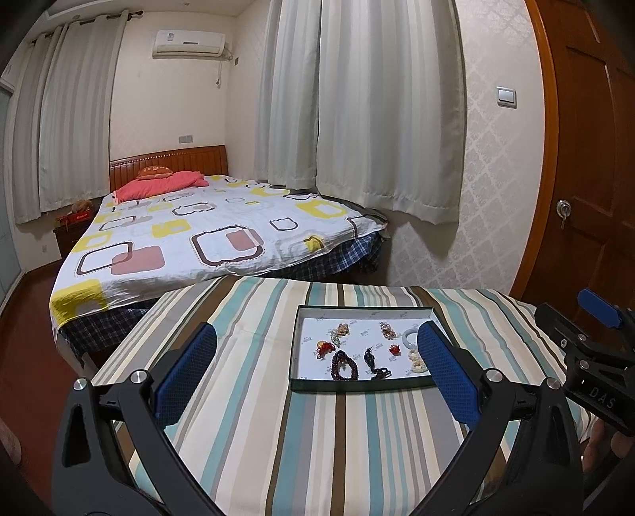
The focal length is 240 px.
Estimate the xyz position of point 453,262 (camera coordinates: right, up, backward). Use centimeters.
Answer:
(63.8, -2.8, -102.4)

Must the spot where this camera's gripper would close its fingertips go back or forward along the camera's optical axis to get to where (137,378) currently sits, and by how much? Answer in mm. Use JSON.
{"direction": "back", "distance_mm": 71}

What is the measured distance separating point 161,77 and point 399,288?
2.991m

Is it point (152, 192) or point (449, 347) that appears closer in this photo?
point (449, 347)

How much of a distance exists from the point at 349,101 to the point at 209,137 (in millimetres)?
2038

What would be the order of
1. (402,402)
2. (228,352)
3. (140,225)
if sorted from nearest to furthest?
(402,402), (228,352), (140,225)

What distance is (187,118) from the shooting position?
2.141m

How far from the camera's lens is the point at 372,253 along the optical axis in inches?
51.73

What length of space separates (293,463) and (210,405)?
165 millimetres

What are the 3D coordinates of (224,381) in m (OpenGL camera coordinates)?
(-0.166, -0.223, -0.371)

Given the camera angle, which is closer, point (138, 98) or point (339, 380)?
point (339, 380)

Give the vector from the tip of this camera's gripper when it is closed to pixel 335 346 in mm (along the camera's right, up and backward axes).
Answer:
(36, -149, -346)

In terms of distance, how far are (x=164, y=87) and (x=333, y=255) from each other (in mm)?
2617

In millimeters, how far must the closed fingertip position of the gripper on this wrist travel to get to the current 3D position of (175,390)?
82

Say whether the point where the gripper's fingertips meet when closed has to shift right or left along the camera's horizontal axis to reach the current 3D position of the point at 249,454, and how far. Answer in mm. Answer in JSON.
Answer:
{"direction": "left", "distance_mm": 96}

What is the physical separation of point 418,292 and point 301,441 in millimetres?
537

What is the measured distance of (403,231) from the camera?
3.921ft

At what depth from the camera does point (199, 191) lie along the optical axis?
1771 mm

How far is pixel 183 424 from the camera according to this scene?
0.274m

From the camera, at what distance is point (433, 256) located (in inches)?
43.46

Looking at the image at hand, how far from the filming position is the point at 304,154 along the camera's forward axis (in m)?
1.440

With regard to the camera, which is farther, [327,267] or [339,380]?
[327,267]

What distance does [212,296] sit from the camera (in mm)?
613

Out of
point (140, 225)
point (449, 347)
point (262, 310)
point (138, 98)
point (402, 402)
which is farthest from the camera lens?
point (138, 98)

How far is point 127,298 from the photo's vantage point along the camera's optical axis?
0.544 metres

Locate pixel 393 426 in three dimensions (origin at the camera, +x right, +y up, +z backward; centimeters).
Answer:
(11.8, -26.7, -30.2)

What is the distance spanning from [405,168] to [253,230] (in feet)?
2.433
